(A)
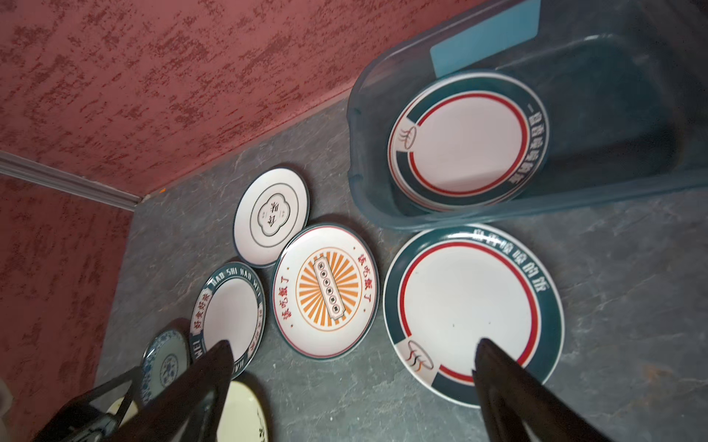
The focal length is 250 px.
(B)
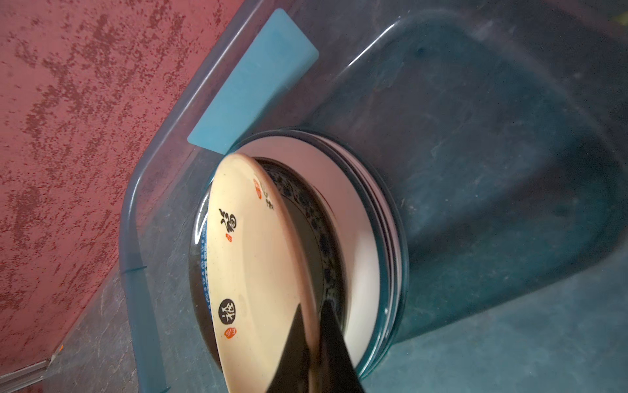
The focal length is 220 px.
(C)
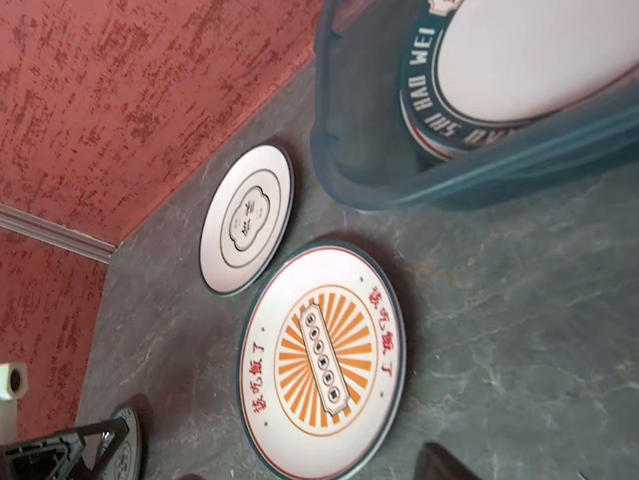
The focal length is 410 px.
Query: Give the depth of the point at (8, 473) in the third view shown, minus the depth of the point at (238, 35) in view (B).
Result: -64 millimetres.
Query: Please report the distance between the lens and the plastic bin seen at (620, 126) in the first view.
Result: Roughly 272 millimetres.
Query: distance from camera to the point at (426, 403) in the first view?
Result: Roughly 283 millimetres.
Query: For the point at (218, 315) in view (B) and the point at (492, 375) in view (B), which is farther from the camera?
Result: The point at (218, 315) in view (B).
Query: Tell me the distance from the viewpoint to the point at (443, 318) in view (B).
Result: Roughly 146 millimetres.
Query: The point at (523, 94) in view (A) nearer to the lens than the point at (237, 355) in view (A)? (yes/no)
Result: Yes.
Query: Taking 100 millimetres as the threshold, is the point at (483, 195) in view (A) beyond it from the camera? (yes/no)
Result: Yes.
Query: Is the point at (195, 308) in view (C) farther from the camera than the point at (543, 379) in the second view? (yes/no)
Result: Yes.
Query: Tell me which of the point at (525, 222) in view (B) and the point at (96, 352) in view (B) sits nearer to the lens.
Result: The point at (525, 222) in view (B).
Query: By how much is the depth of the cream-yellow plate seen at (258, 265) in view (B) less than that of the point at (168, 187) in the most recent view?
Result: 614 millimetres.
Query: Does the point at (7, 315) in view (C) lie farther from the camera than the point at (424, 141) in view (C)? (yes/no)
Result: Yes.
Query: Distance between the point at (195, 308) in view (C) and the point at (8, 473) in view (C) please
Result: Roughly 469 millimetres.
